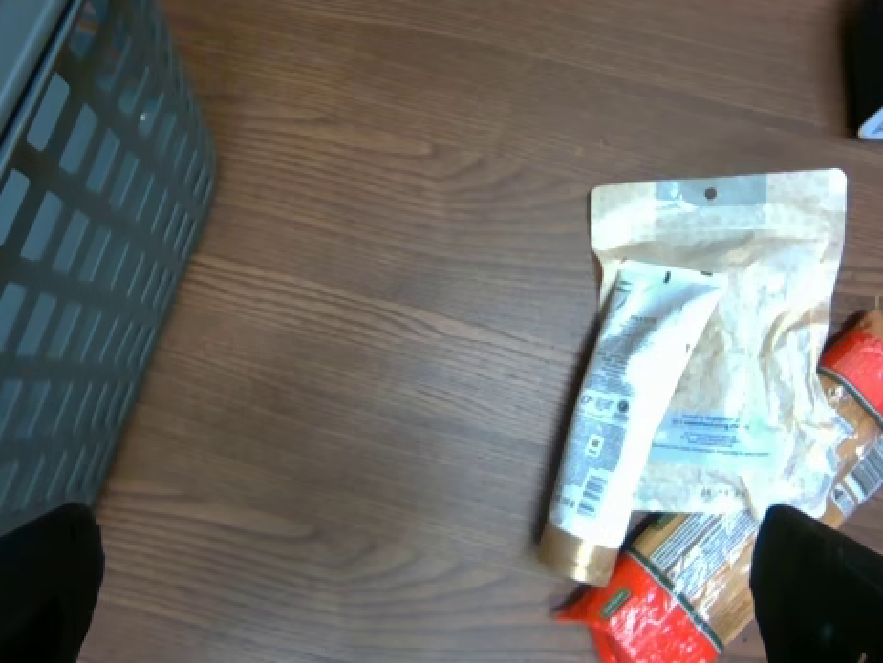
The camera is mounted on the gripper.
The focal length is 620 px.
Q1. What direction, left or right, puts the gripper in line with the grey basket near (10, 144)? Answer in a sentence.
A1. Relative to the end effector, the grey basket near (10, 144) falls on the left.

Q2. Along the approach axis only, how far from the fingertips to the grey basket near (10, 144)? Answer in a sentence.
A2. Depth-wise, along the approach, the grey basket near (10, 144) lies in front of the fingers by 11.8 centimetres.

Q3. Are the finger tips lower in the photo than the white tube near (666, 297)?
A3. Yes.

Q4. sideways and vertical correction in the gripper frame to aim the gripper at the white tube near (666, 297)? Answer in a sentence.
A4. The in-plane displacement from the gripper axis to the white tube near (666, 297) amounts to 16.2 centimetres to the right and 9.3 centimetres down.

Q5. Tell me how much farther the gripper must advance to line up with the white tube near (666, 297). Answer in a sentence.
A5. Projected onto the approach axis, the distance from the fingertips to the white tube near (666, 297) comes to 30.4 centimetres.

